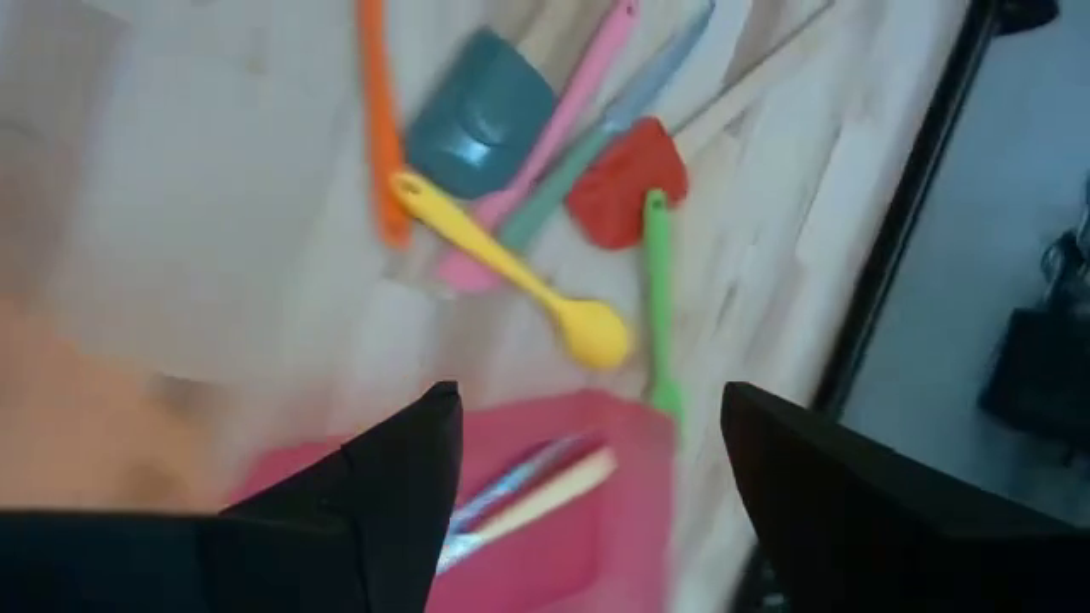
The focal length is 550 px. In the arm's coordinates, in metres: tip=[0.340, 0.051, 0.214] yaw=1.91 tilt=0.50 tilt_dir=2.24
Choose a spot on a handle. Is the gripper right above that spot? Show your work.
Handle: at (528, 220)
Going straight down, the gripper lands at: (379, 268)
Gap right in the picture ≈ 0.090 m
Gap up in the picture ≈ 0.024 m
Picture right, in the arm's axes = (cos(yaw), sin(yaw)) = (cos(1.91), sin(1.91)) = (-0.333, 0.943)
Picture up, in the arm's axes = (-sin(yaw), cos(yaw)) = (-0.943, -0.333)
Move = gap right × picture right + gap up × picture up = 0.090 × (-0.333, 0.943) + 0.024 × (-0.943, -0.333) = (-0.053, 0.077) m
Goal = tip + move = (0.340, 0.051) + (-0.053, 0.077) = (0.287, 0.128) m
Distance to move = √((-0.053)² + 0.077²) = 0.093 m
Lined up (within 0.02 m)? 0.093 ≥ 0.02, so no
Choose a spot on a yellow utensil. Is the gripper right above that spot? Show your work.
Yellow utensil: at (591, 326)
Going straight down, the gripper lands at: (379, 268)
Gap right in the picture ≈ 0.133 m
Gap up in the picture ≈ -0.046 m
Picture right, in the arm's axes = (cos(yaw), sin(yaw)) = (cos(1.91), sin(1.91)) = (-0.333, 0.943)
Picture up, in the arm's axes = (-sin(yaw), cos(yaw)) = (-0.943, -0.333)
Move = gap right × picture right + gap up × picture up = 0.133 × (-0.333, 0.943) + (-0.046) × (-0.943, -0.333) = (-0.001, 0.141) m
Goal = tip + move = (0.340, 0.051) + (-0.001, 0.141) = (0.339, 0.192) m
Distance to move = √((-0.001)² + 0.141²) = 0.141 m
Lined up (within 0.02 m)? 0.141 ≥ 0.02, so no
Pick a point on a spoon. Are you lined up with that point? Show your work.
Spoon: at (668, 401)
Going straight down, the gripper lands at: (379, 268)
Gap right in the picture ≈ 0.205 m
Gap up in the picture ≈ -0.113 m
Picture right, in the arm's axes = (cos(yaw), sin(yaw)) = (cos(1.91), sin(1.91)) = (-0.333, 0.943)
Picture up, in the arm's axes = (-sin(yaw), cos(yaw)) = (-0.943, -0.333)
Move = gap right × picture right + gap up × picture up = 0.205 × (-0.333, 0.943) + (-0.113) × (-0.943, -0.333) = (0.038, 0.231) m
Goal = tip + move = (0.340, 0.051) + (0.038, 0.231) = (0.378, 0.282) m
Distance to move = √(0.038² + 0.231²) = 0.234 m
Lined up (within 0.02 m)? 0.234 ≥ 0.02, so no
